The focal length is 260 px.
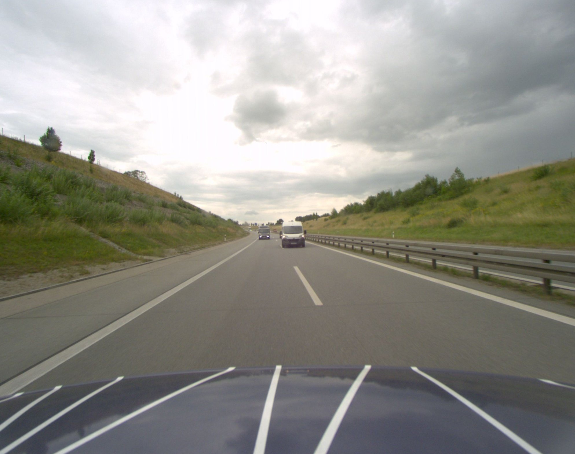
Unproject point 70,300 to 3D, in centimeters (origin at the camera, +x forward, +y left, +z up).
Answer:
(686, 588, -198)

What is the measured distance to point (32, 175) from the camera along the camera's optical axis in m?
20.3

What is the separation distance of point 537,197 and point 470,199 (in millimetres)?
10928

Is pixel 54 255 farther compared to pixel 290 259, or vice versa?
pixel 290 259

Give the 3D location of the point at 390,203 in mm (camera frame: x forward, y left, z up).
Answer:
(73680, -28078, 6213)

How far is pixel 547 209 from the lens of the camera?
26559 mm

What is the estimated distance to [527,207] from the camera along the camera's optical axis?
2947 centimetres

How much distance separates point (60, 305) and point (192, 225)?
3681 cm

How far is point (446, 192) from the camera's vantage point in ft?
184

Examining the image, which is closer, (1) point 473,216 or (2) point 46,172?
(2) point 46,172

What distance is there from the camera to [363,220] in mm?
78995

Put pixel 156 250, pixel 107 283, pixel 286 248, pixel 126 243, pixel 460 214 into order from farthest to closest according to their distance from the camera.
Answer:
1. pixel 460 214
2. pixel 286 248
3. pixel 156 250
4. pixel 126 243
5. pixel 107 283

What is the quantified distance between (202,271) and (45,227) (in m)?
9.04

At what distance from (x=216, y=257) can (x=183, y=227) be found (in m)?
19.8

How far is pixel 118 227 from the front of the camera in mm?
19222

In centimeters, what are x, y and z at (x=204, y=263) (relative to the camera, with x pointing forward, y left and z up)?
(1413, 458, -202)

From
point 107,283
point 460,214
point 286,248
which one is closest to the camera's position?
point 107,283

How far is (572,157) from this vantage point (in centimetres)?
4042

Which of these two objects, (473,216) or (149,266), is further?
(473,216)

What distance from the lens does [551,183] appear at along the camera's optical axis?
107 ft

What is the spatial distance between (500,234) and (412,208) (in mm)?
34264

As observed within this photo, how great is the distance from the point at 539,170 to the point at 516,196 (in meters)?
13.6

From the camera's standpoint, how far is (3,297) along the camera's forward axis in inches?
263
